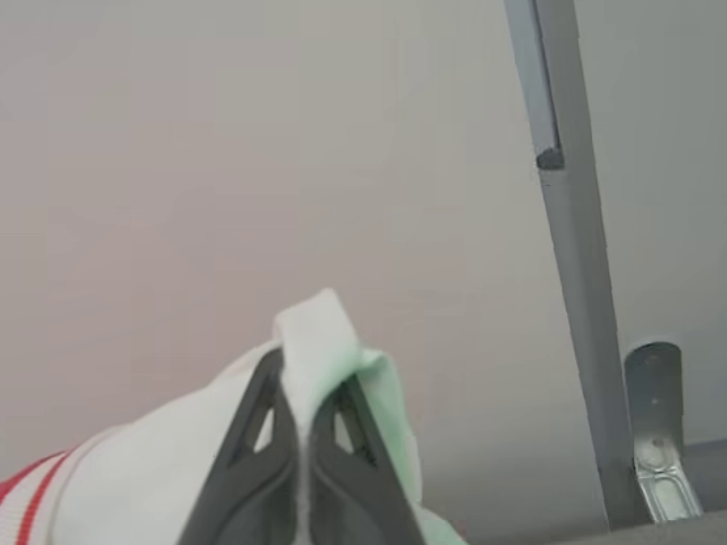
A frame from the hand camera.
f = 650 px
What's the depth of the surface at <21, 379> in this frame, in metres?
0.447
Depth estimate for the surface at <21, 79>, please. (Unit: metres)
0.359
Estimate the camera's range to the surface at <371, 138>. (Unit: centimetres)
39.4
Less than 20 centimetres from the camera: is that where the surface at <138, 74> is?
no
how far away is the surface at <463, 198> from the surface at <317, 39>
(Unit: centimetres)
13.3
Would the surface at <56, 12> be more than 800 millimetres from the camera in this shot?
no
